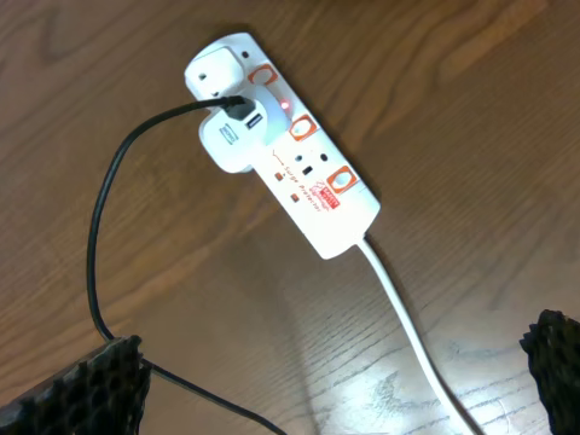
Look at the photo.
Query: Who's closer to the camera, point x=149, y=191 or point x=402, y=64?
Result: point x=402, y=64
Query: camera to point x=264, y=360 longer than camera to point x=427, y=24? Write 1 for yes and 0 for no.
Result: 1
Query: Say whether point x=566, y=50 is located less than 16 centimetres from the camera that shot this. Write 1 for yes and 0 for no.
Result: 0
Query: Distance of point x=308, y=241 from the lens? I need it in centimetres. Round it. Don't use digits.
Result: thirty-six centimetres
Query: depth of point x=473, y=42
I need it in centimetres. Round it. Don't use digits.
Result: thirty-one centimetres
